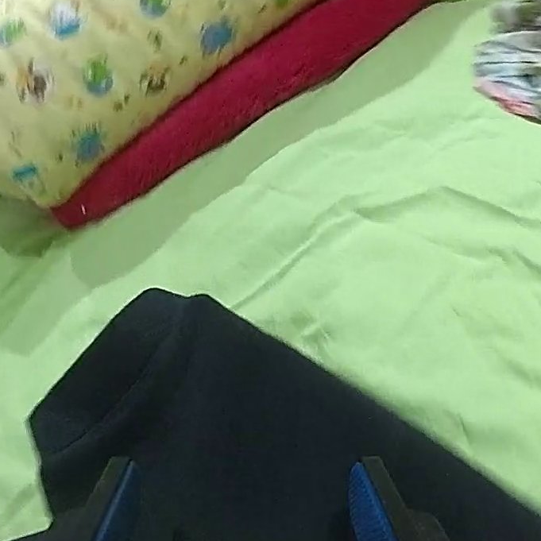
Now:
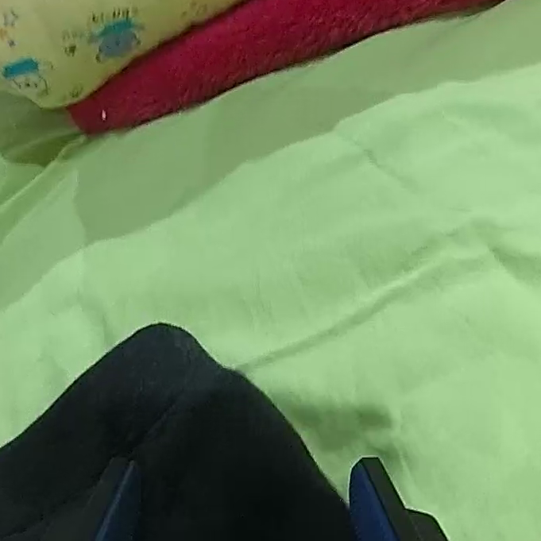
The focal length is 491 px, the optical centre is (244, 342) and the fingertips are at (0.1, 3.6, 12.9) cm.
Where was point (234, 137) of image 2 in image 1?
[182, 200]
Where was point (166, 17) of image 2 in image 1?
[121, 127]
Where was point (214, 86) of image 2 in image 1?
[160, 173]
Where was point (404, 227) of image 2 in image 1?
[299, 216]
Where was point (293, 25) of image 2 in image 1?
[209, 117]
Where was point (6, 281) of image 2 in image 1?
[27, 335]
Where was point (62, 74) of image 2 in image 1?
[53, 177]
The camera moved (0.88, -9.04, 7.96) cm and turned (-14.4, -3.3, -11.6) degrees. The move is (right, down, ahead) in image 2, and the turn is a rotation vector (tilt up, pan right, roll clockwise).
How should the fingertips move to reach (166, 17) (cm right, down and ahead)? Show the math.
Same point in image 1: (121, 127)
Lens distortion: too large to triangulate
Estimated depth ≈ 22.7 cm
Right of the camera ≈ -4.4 cm
Down from the camera ≈ -18.1 cm
Offset = (right, down, depth) − fingertips = (-4.4, -18.1, 22.7) − (0.1, 3.6, 12.9) = (-4.5, -21.7, 9.8) cm
If I closed now, would that point be between the fingertips? no
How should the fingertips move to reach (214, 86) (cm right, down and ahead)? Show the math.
Same point in image 1: (160, 173)
Lens distortion: too large to triangulate
Estimated depth ≈ 26.7 cm
Right of the camera ≈ -1.9 cm
Down from the camera ≈ -15.5 cm
Offset = (right, down, depth) − fingertips = (-1.9, -15.5, 26.7) − (0.1, 3.6, 12.9) = (-2.0, -19.1, 13.8) cm
If I closed now, would that point be between the fingertips? no
